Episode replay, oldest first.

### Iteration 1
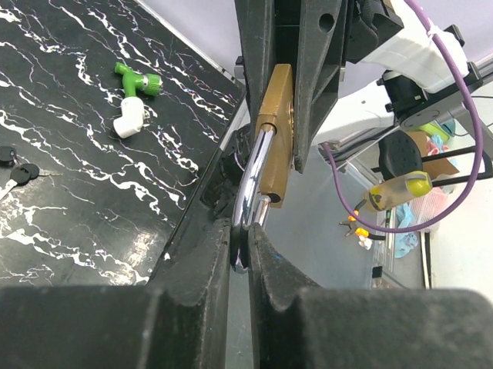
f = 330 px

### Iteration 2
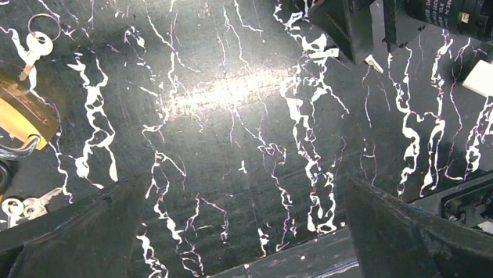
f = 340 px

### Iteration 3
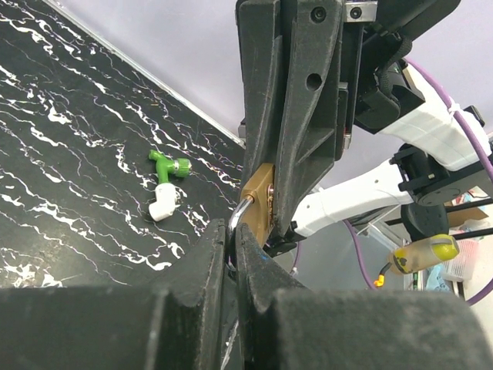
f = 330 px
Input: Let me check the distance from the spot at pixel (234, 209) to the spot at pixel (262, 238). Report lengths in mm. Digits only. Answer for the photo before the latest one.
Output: 62
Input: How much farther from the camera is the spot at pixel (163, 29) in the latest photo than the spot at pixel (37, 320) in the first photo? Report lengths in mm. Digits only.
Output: 717
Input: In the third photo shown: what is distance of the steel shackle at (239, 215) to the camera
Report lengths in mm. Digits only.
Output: 145
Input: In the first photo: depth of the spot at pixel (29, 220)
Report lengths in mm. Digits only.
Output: 445
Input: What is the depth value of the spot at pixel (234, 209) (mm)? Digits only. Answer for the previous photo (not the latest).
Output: 386
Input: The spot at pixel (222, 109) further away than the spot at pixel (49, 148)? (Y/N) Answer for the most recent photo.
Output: Y.
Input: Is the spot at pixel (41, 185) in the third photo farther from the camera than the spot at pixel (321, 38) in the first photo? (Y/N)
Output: Y.
